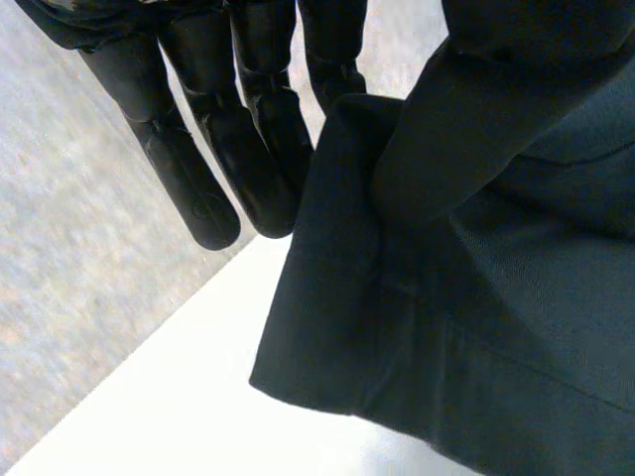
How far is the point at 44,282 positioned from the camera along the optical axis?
22.08 inches

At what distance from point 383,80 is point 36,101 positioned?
65.6 cm

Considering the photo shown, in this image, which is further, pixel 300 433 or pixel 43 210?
pixel 43 210

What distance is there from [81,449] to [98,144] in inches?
16.90

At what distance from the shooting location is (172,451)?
1.478 ft

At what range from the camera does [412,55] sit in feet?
2.996

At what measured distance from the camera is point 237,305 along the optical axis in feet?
2.004

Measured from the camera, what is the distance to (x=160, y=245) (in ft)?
2.114

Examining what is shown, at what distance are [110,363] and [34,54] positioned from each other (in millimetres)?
465

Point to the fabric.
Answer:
(477, 328)

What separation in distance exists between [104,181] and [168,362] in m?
0.290

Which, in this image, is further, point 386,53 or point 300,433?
point 386,53

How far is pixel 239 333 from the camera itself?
56.2cm

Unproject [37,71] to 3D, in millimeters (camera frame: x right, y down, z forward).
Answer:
(-388, -234, 533)

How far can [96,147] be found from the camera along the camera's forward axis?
1.906ft

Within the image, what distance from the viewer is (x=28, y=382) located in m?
0.562

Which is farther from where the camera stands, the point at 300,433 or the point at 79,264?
the point at 79,264

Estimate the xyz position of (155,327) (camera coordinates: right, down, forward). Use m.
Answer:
(-0.274, 0.146, 0.653)
